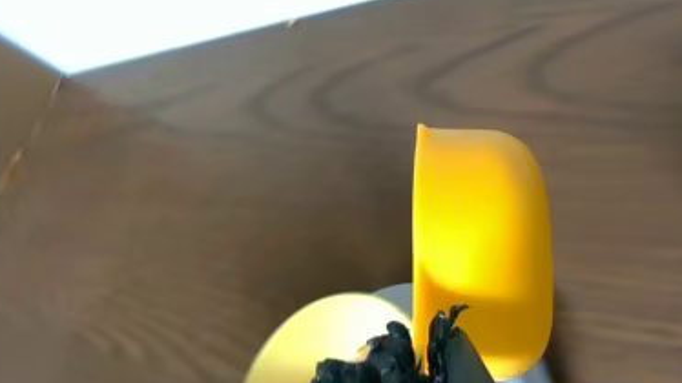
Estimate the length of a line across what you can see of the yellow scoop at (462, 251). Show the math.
Real size ≈ 2.9 cm
Edge pixels: (414, 251), (549, 251)
Size in pixels = 549 - 414 = 135 px
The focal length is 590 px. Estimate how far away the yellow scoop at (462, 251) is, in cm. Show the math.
Distance from the camera = focal length * real size / size in pixels = 590 * 2.9 / 135 = 12.7 cm
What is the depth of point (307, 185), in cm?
47.6
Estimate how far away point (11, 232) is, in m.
0.76
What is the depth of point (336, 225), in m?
0.44
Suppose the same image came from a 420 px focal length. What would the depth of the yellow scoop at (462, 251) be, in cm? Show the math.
Distance from the camera = focal length * real size / size in pixels = 420 * 2.9 / 135 = 9.0 cm
